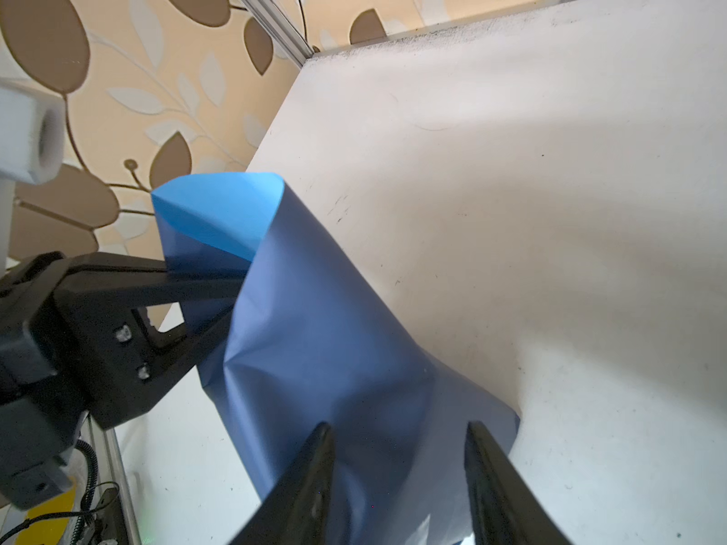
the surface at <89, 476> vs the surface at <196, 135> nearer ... the surface at <89, 476>
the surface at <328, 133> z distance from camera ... 47.0cm
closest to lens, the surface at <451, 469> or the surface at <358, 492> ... the surface at <358, 492>
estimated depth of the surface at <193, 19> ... 55.4cm
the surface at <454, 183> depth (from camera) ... 29.3cm
